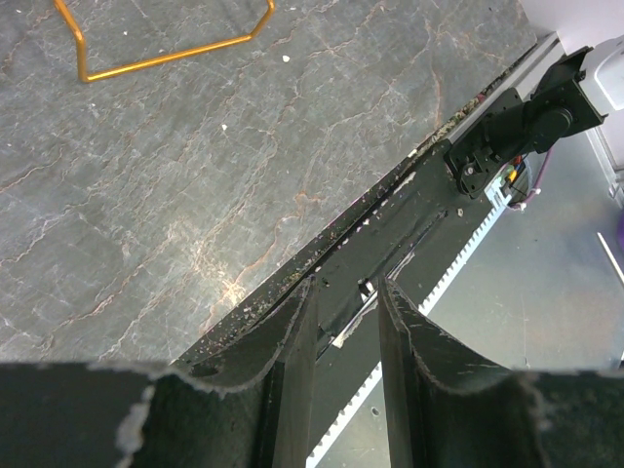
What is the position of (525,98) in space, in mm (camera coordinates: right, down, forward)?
(323, -206, 611)

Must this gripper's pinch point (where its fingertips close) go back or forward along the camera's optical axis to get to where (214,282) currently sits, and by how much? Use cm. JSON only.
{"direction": "forward", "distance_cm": 19.5}

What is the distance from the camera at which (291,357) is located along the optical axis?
3.25 inches

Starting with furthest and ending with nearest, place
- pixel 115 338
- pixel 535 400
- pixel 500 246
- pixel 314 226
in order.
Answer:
pixel 500 246
pixel 314 226
pixel 115 338
pixel 535 400

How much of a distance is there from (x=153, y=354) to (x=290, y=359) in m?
0.266

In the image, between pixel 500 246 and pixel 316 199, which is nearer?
pixel 316 199

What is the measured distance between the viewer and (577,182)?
0.658m

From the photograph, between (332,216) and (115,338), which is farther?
(332,216)

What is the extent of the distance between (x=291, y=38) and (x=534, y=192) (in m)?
0.396

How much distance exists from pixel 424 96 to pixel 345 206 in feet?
0.618

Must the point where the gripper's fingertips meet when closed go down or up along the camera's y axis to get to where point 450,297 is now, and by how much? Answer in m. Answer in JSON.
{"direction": "down", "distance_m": 0.055}

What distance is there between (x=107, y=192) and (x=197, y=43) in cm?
14.6

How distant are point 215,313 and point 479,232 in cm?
33.9

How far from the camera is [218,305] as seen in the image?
34.4cm

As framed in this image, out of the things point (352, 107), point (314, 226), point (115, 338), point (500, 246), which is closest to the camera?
point (115, 338)

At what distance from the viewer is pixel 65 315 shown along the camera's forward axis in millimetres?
293

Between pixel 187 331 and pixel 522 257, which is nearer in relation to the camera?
pixel 187 331

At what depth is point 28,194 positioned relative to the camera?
0.955ft

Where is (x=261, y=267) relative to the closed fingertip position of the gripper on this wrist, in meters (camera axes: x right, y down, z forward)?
(-0.055, 0.010, 0.218)

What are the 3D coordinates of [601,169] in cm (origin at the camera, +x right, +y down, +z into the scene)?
(52.0, -11.7, 70.8)

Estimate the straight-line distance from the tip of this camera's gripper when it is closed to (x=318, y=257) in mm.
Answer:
249

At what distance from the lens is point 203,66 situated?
0.361 meters

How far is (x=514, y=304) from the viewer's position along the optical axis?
1.747ft

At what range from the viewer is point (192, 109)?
0.352m

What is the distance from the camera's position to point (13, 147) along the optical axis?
0.291m

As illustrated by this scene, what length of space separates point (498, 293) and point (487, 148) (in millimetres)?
187

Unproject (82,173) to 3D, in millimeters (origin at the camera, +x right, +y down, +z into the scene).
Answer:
(-158, -42, 308)
